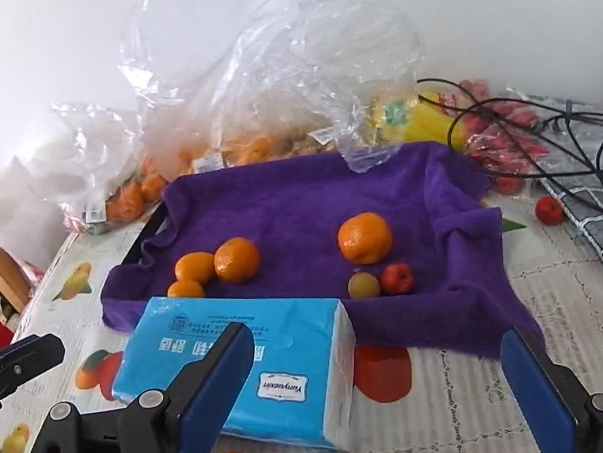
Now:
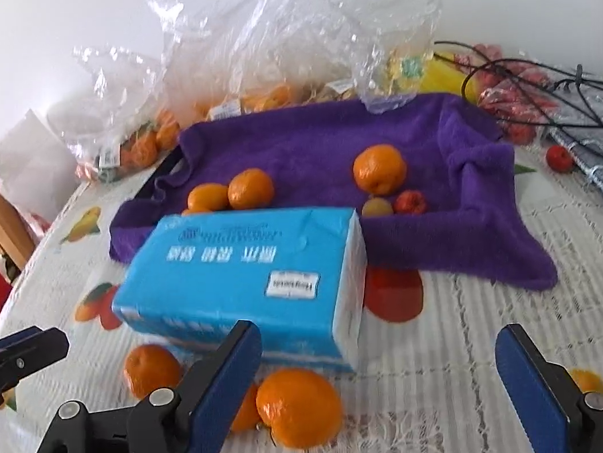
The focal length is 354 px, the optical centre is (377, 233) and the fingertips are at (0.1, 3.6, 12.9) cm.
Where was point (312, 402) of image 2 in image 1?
out of view
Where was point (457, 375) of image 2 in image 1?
out of view
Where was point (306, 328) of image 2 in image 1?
[298, 427]
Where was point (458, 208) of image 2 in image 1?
[445, 282]
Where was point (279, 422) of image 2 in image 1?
out of view
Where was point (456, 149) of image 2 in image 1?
[442, 213]
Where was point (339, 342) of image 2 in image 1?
[331, 437]
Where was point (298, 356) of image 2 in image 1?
[294, 443]
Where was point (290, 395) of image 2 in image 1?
out of view
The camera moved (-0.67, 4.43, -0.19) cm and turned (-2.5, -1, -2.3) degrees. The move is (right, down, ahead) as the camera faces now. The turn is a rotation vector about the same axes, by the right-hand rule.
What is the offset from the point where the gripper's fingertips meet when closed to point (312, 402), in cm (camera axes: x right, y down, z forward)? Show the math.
Same point in image 1: out of view, so can't triangulate
Depth by eye ≈ 15.0 cm
Right of the camera ≈ -3.1 cm
Down from the camera ≈ 7.9 cm
From the fingertips = (right, down, depth) - fingertips = (-3.1, 7.9, 15.0) - (0.1, 3.6, 12.9) = (-3.2, 4.3, 2.1) cm
Between the fingers? no
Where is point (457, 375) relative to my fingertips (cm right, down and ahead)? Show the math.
Same point in image 1: out of view, so can't triangulate
Depth by eye ≈ 18.7 cm
Right of the camera ≈ 4.5 cm
Down from the camera ≈ 8.1 cm
From the fingertips = (right, down, depth) - fingertips = (4.5, 8.1, 18.7) - (0.1, 3.6, 12.9) = (4.4, 4.5, 5.8) cm
Between the fingers? no
